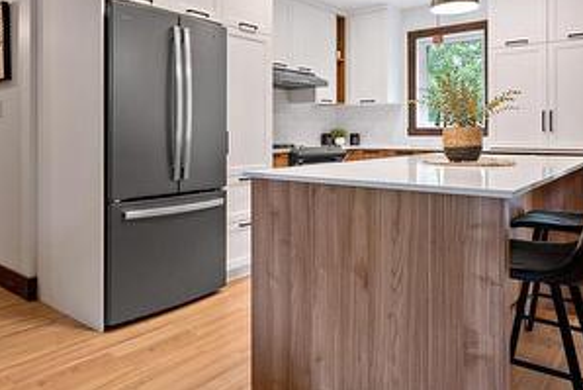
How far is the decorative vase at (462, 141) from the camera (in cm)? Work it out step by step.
Opposite edges: (442, 143), (482, 143)
Real size ~ 20.4 cm
Size in the image = 482 - 442 = 40 px
Focal length ~ 510 px
Depth = focal length * real size / size in the image = 510 * 20.4 / 40 = 260.1 cm
